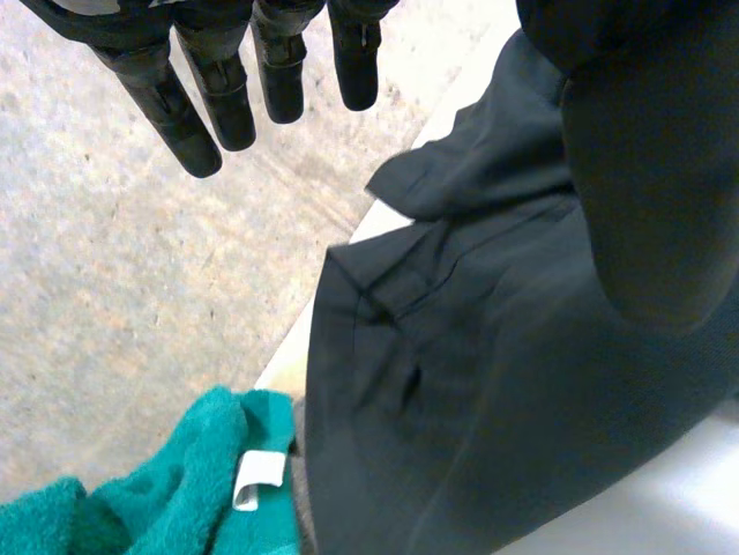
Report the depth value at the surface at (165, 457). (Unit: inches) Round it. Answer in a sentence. Relative to the camera, the surface at (165, 457) sits at a depth of 13 in.
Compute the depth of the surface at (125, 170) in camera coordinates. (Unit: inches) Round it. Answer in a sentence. The camera sees the surface at (125, 170) at a depth of 21 in.
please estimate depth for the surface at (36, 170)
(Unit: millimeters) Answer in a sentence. The camera sees the surface at (36, 170) at a depth of 490 mm.
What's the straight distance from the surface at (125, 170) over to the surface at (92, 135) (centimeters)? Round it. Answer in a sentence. The segment joining the surface at (125, 170) and the surface at (92, 135) has a length of 5 cm.
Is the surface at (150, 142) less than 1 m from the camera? yes
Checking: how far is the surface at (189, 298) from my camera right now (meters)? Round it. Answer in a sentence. The surface at (189, 298) sits 0.57 m from the camera.
